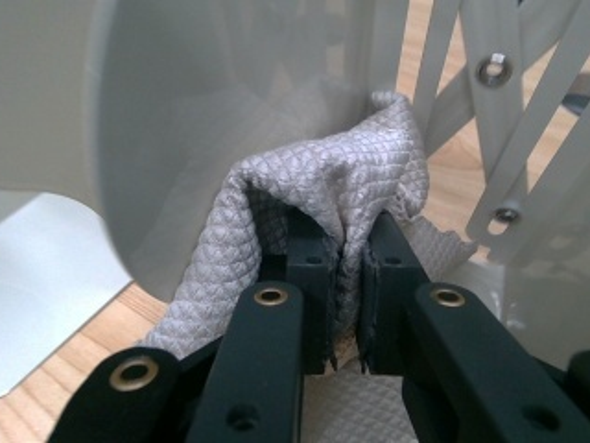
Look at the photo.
Give the depth of the spot at pixel (19, 211) relative to the camera. In inches, please. 8.6
Please tell me the depth of the spot at pixel (445, 312) as seen from the camera. In inches, please. 2.6
Which is nearest the camera out of the spot at pixel (168, 362) and the spot at pixel (437, 218)? spot at pixel (168, 362)
